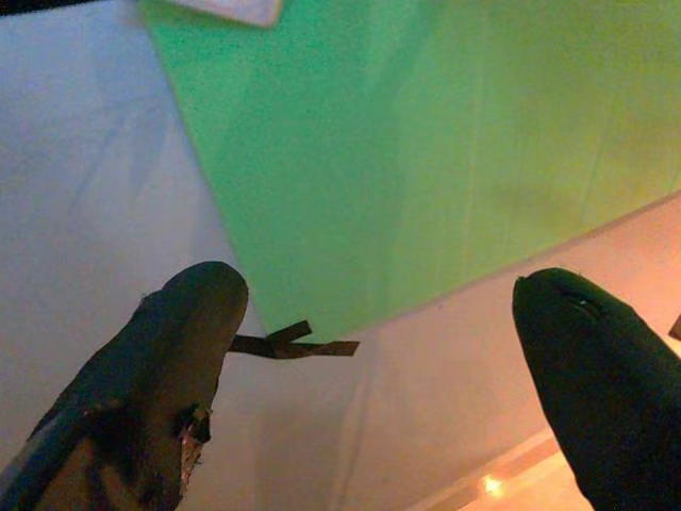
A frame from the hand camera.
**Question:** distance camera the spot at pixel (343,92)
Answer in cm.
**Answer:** 25.1cm

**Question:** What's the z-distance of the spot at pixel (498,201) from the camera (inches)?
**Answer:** 14.1in

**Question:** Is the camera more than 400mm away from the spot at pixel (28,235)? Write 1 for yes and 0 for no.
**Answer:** 0

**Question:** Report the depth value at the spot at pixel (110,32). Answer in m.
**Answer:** 0.189m

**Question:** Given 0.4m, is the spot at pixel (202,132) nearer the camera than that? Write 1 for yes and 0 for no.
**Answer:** 1

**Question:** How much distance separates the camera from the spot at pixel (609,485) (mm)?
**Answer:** 69mm

